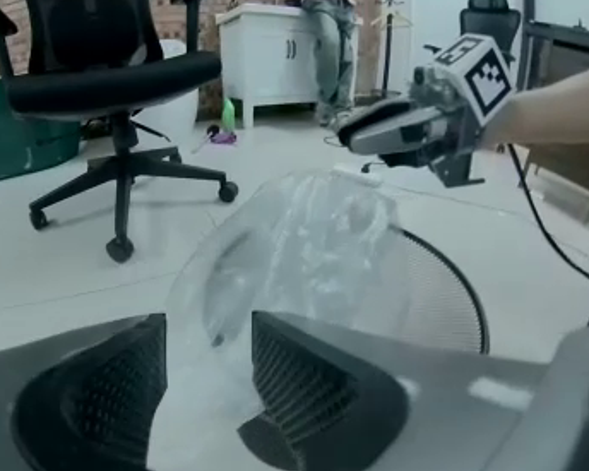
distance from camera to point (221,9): 5 feet.
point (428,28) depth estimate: 6 feet.
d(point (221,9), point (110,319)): 7 feet.
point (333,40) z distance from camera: 4 feet.
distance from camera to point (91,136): 5 feet.
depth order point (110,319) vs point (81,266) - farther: Point (81,266).
